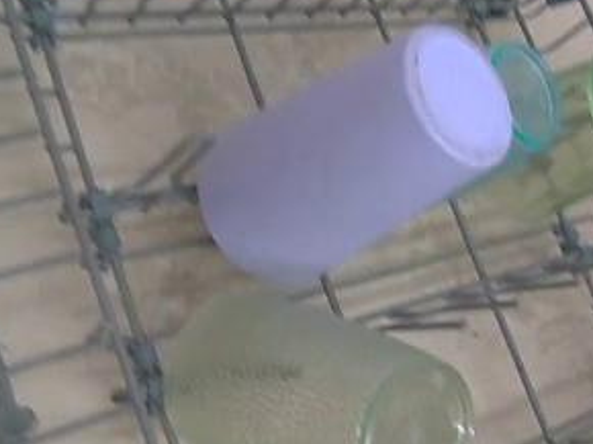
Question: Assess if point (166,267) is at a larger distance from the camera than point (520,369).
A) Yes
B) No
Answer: B) No

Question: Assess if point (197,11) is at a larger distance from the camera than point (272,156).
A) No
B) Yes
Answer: B) Yes

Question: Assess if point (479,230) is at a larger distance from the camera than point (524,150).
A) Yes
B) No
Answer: A) Yes

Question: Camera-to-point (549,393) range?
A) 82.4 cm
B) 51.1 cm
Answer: B) 51.1 cm

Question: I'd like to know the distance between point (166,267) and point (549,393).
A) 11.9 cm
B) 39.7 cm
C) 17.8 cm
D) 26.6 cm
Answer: D) 26.6 cm

